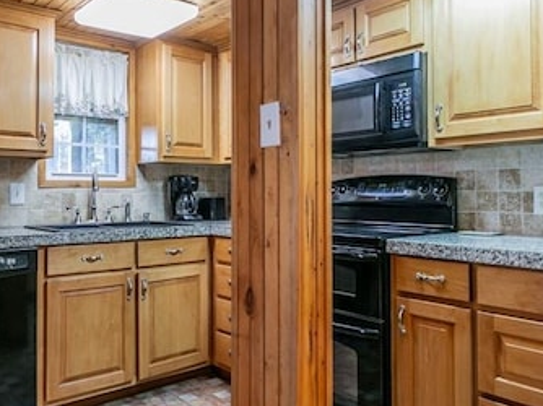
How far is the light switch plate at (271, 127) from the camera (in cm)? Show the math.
Edge pixels: (270, 102), (270, 147)
Real size ≈ 13.0 cm
Apparent size = 147 - 102 = 45 px
Focal length ≈ 510 px
Distance from the camera = focal length × real size / apparent size = 510 × 13.0 / 45 = 147.3 cm
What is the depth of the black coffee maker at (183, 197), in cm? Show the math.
Edge pixels: (183, 174), (183, 220)
Real size ≈ 32.9 cm
Apparent size = 220 - 174 = 46 px
Distance from the camera = focal length × real size / apparent size = 510 × 32.9 / 46 = 364.8 cm
